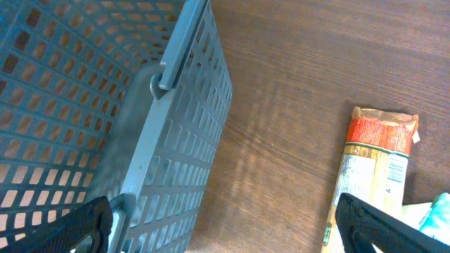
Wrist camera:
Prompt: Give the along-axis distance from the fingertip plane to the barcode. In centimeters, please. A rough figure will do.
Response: around 20 cm

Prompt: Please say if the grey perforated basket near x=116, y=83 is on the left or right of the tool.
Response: left

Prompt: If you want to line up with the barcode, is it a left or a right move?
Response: right

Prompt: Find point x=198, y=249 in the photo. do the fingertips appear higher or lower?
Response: higher

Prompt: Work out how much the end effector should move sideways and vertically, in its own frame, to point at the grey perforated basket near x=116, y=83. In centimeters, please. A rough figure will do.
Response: left by 22 cm, then down by 5 cm

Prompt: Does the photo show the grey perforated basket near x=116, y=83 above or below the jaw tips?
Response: above

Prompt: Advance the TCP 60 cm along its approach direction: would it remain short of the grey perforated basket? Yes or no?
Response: no

